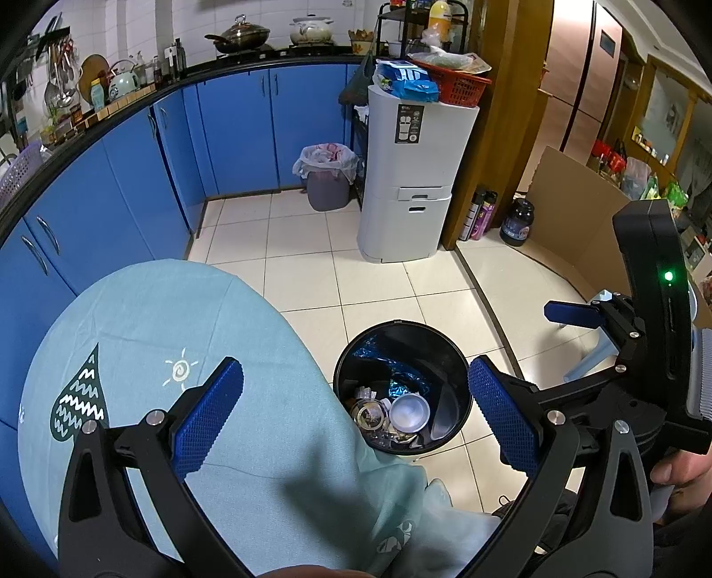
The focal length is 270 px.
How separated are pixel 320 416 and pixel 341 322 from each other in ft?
2.52

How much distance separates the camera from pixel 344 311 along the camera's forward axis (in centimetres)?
102.2

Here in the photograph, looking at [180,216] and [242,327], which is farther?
[180,216]

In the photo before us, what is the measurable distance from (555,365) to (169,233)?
1.68 m

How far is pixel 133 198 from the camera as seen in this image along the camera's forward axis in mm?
668

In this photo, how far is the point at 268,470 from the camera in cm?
18.5

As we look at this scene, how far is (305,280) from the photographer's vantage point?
1106 millimetres

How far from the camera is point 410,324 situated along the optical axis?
1.492ft

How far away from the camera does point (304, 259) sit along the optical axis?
118.1cm

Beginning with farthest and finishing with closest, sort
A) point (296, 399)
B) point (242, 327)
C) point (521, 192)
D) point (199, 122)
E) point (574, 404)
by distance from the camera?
point (521, 192) → point (199, 122) → point (242, 327) → point (296, 399) → point (574, 404)

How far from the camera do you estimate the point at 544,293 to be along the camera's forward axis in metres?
1.08

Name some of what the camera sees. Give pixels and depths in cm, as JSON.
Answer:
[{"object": "white plastic cup", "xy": [409, 413], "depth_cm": 55.4}, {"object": "lined purple bin", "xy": [328, 178], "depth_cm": 125.9}, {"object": "light teal cloth", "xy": [178, 339], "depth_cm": 25.8}, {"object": "black round trash bin", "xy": [449, 346], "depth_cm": 44.0}, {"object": "round dark lid", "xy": [367, 413], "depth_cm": 54.5}, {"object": "white tall appliance", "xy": [414, 178], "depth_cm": 89.0}]

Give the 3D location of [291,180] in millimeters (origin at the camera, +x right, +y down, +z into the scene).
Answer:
(-369, -605, 1469)

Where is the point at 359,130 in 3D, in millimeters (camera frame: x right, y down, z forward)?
(20, -807, 1268)

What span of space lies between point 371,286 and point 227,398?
3.343 ft

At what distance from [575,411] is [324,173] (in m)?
1.31

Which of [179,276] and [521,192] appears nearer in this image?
[179,276]

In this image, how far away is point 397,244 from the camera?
112.5cm
